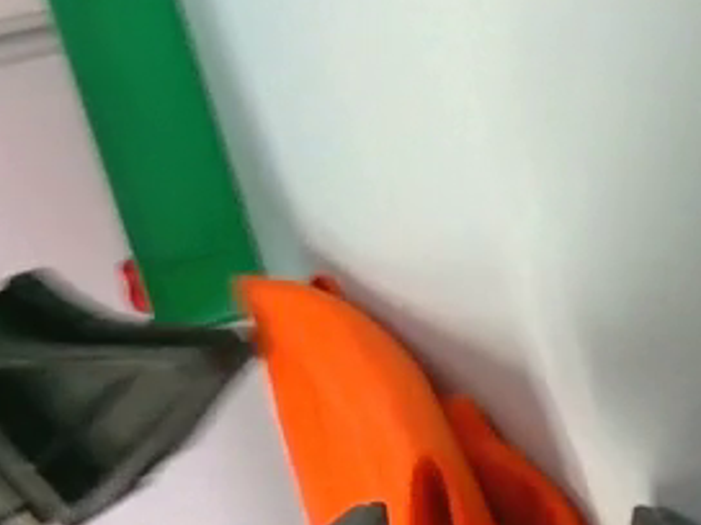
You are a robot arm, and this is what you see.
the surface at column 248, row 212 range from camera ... 20 in
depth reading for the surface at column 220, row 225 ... 21 in
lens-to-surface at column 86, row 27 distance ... 20 in
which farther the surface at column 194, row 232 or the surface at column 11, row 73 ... The surface at column 11, row 73
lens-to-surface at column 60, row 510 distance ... 15 in
